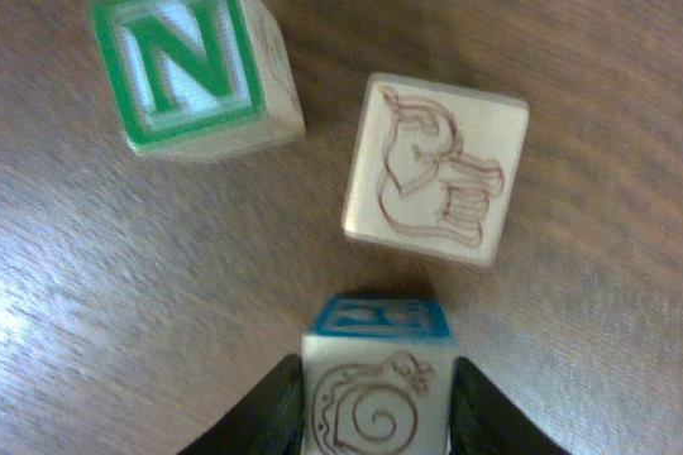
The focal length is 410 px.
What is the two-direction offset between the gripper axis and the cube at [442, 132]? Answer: Shift it 1.3cm to the right and 5.5cm up.
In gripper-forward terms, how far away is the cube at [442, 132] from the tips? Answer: 0.6cm along the approach axis.
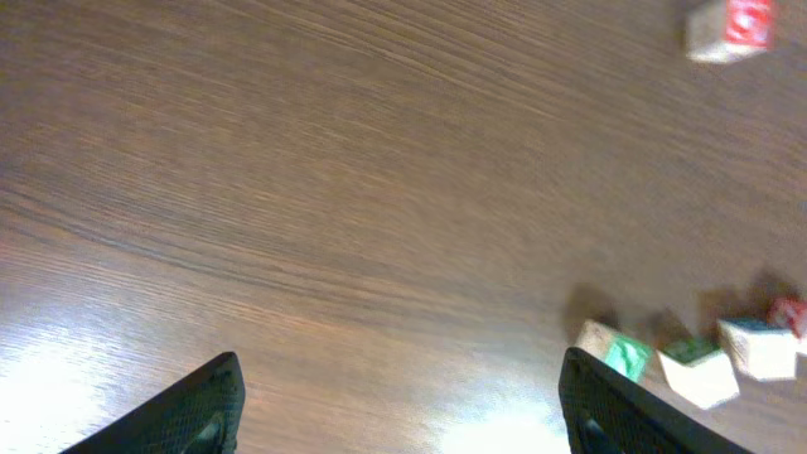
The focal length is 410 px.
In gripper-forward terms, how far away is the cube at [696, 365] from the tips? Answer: 13.7cm along the approach axis.
